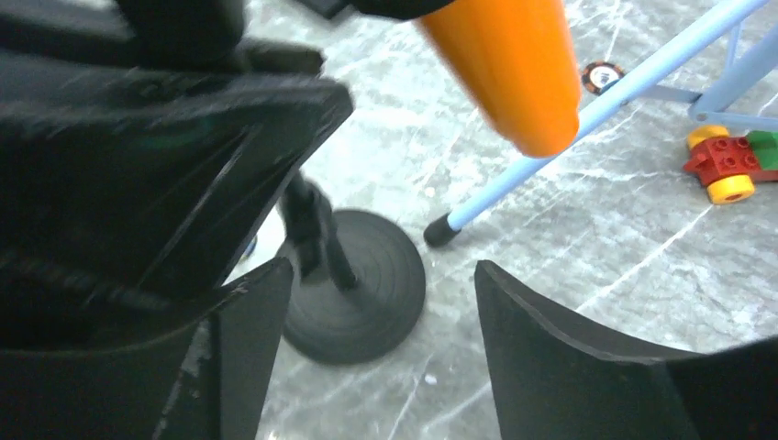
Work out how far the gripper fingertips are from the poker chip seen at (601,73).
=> 333 mm.
